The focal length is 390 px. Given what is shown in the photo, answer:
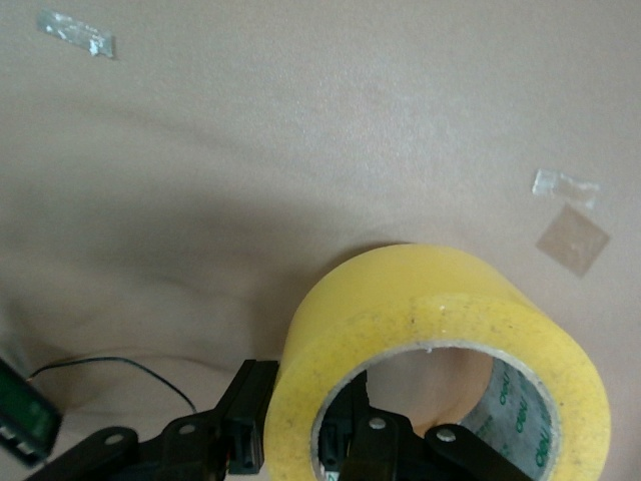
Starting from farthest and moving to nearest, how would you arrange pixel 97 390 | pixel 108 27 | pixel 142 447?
pixel 97 390
pixel 108 27
pixel 142 447

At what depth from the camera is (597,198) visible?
0.575ft

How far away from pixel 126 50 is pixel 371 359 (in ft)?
0.479

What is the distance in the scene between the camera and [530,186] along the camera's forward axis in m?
0.172

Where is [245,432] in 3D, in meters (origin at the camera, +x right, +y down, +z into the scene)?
(-0.022, 0.053, 0.109)

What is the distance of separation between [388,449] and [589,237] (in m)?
0.149

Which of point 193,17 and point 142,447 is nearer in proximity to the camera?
point 142,447

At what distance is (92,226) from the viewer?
161 mm

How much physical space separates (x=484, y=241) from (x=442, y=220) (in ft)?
0.073

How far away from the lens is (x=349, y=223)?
16.9cm

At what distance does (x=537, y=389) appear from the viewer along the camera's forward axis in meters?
0.111

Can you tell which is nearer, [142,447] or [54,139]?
[142,447]

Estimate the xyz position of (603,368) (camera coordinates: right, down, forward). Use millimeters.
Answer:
(139, 61, 191)

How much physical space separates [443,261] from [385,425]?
0.056 m

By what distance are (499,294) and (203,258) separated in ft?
0.384

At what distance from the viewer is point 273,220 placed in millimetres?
166

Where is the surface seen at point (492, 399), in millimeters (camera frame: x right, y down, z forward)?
(73, 67, 168)

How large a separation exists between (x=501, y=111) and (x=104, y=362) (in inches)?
8.08

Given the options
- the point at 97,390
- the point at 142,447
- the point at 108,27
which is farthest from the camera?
the point at 97,390

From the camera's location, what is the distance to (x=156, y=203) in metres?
0.161

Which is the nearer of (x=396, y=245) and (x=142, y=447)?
(x=142, y=447)

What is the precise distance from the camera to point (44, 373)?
171 millimetres

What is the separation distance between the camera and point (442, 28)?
15.7 centimetres
